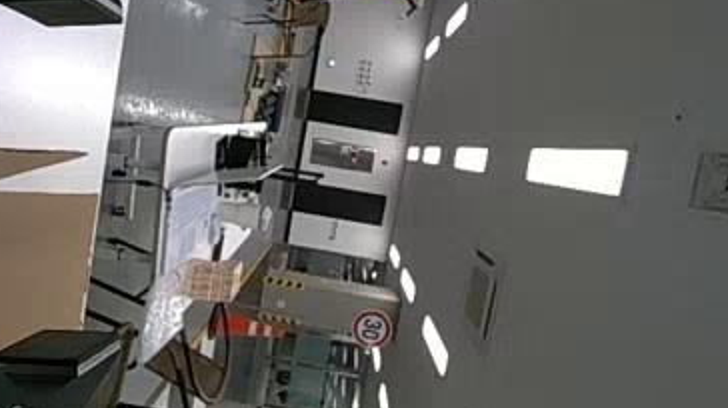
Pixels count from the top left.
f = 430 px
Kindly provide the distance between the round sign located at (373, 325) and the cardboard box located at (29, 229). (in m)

About 4.97 m

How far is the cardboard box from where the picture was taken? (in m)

About 0.28 m

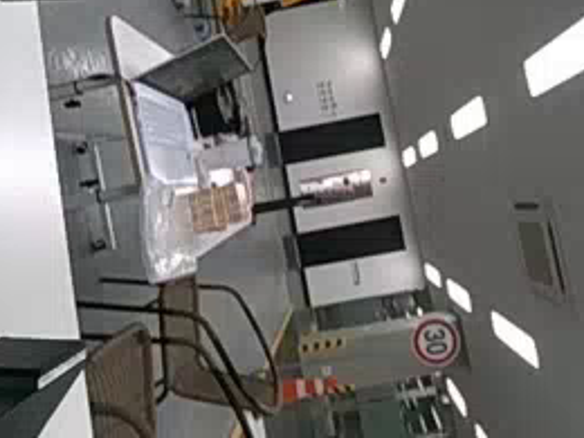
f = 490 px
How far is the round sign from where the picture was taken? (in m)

About 4.62 m

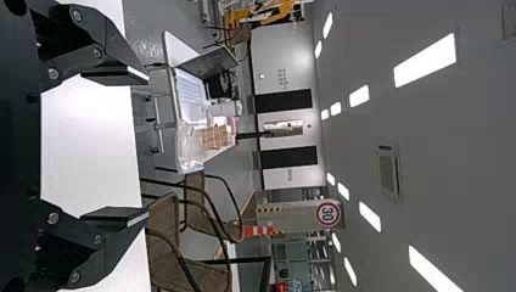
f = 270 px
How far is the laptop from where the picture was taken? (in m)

About 1.26 m

